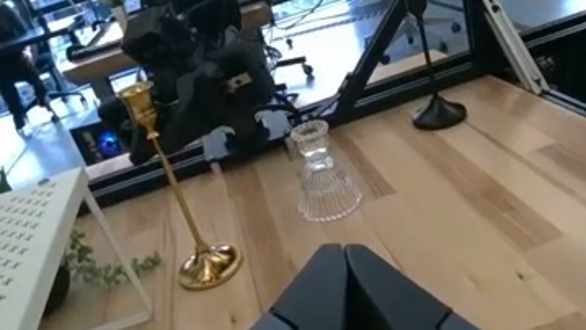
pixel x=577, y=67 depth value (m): 0.78
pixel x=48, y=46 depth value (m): 3.66
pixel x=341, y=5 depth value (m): 3.78
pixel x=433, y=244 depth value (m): 0.47
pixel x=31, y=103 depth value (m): 3.74
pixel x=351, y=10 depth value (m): 3.78
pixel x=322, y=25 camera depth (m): 3.71
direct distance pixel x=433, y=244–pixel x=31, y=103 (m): 3.84
